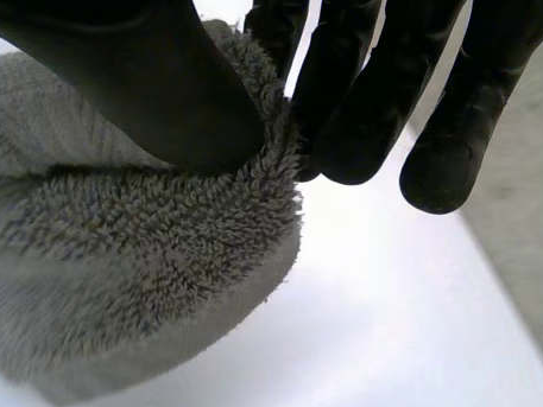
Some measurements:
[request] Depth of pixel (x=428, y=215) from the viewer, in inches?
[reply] approximately 25.2 inches
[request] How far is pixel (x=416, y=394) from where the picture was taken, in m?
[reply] approximately 0.430 meters
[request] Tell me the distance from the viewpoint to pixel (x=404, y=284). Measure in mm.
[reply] approximately 513 millimeters
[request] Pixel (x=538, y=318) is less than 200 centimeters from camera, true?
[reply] yes
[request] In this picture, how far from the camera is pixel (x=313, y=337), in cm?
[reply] approximately 39.1 centimeters
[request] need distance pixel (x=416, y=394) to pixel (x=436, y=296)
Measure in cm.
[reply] approximately 14.3 centimeters
